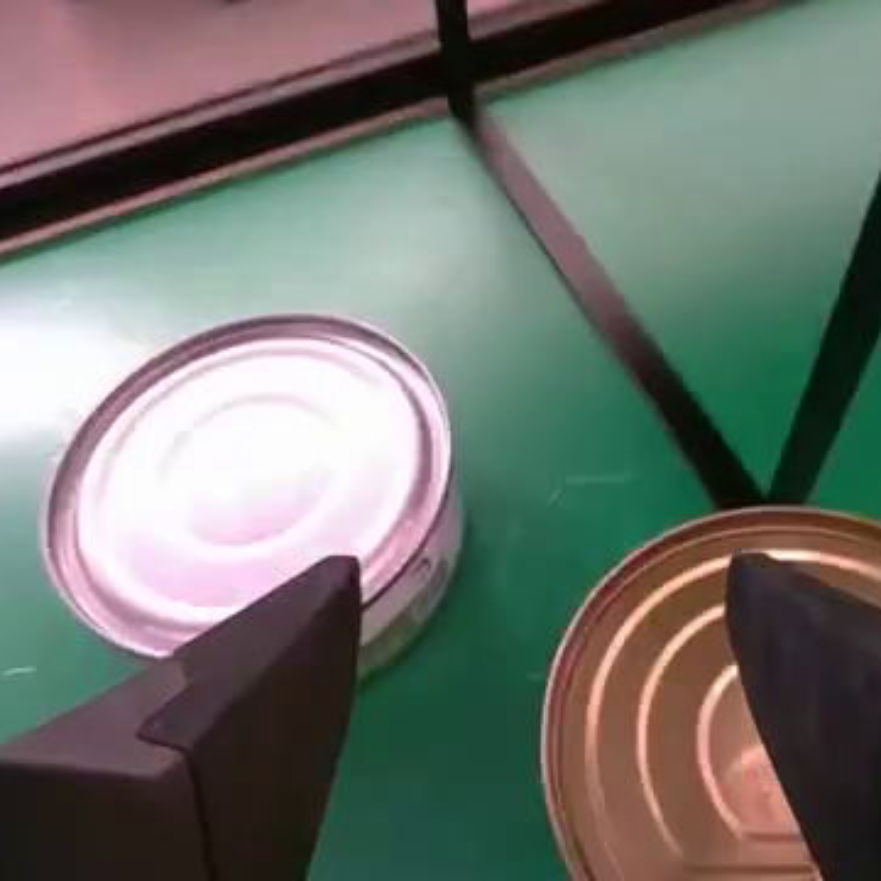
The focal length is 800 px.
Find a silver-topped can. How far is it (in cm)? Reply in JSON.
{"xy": [253, 478], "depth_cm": 15.8}
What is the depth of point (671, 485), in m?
0.189
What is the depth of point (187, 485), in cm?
15.9
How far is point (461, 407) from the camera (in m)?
0.211
